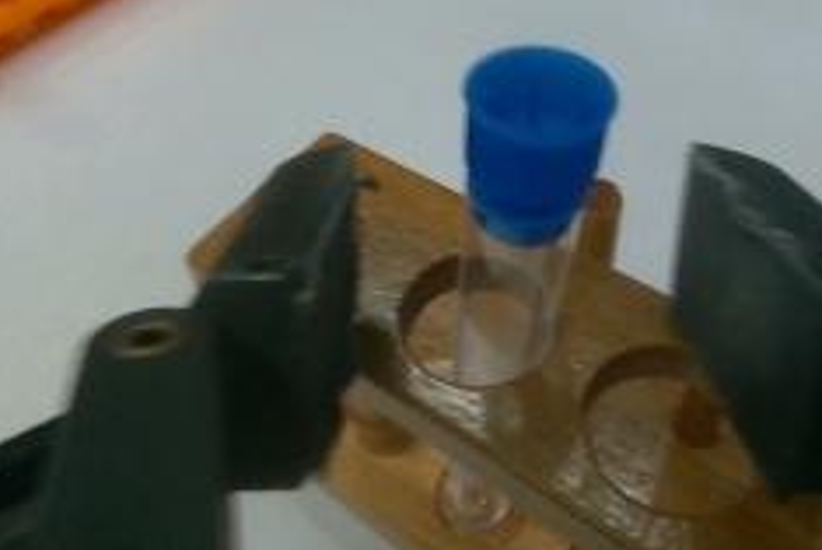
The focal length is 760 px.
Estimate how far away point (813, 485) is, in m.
0.071
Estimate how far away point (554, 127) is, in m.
0.079
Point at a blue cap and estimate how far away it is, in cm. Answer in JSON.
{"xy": [540, 89], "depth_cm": 8.2}
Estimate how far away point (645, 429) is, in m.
0.095
